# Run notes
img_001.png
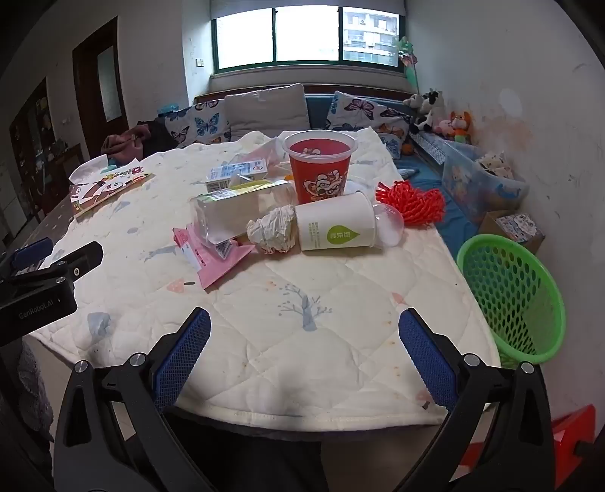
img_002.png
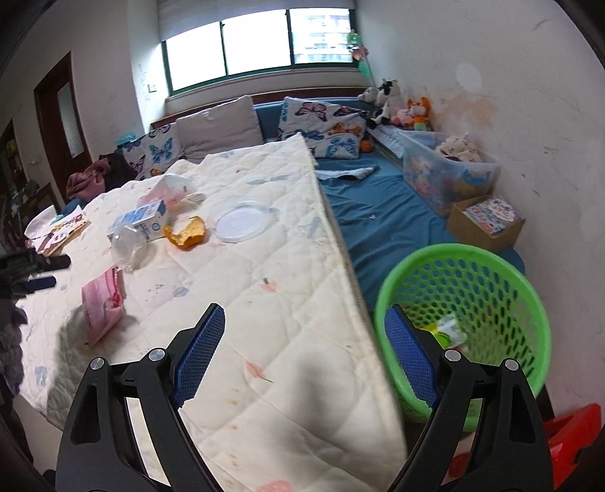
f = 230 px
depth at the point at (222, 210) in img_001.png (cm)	24.2
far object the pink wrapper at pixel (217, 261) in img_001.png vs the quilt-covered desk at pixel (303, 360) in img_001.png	pink wrapper
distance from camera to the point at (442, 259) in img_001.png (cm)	26.1
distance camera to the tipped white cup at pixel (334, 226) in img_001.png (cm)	24.4
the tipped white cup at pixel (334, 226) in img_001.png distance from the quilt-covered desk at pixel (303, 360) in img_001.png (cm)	13.7
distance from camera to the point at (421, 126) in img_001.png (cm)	133.0
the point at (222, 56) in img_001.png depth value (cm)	181.4
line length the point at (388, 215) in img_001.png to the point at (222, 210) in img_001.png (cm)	19.9
